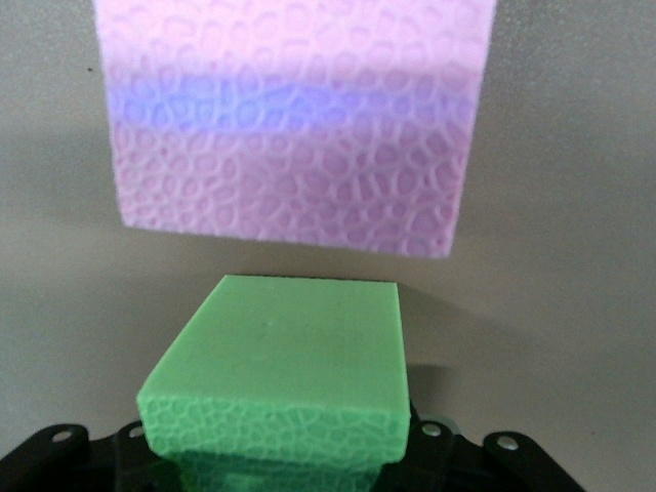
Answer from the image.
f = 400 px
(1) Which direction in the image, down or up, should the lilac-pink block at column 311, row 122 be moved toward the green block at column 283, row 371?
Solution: down
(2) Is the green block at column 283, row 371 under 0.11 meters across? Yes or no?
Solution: yes
